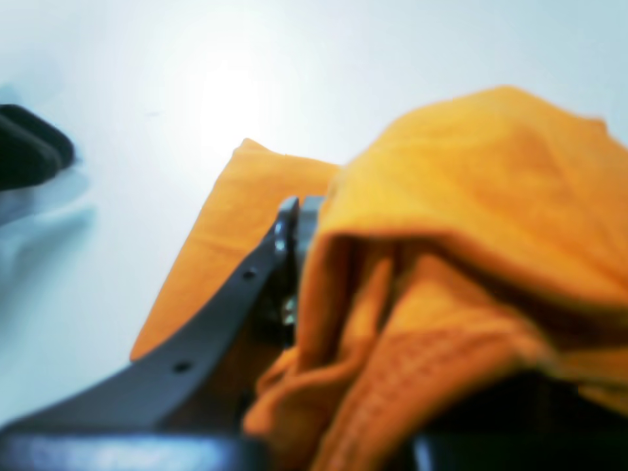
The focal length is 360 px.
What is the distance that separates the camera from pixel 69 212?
0.852 feet

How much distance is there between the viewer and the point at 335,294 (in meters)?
0.09

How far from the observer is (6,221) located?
0.26 meters

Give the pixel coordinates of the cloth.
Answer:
(497,197)

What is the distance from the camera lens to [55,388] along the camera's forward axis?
0.719 ft

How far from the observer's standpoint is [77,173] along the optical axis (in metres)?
0.27

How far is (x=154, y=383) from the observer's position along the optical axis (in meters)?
0.06
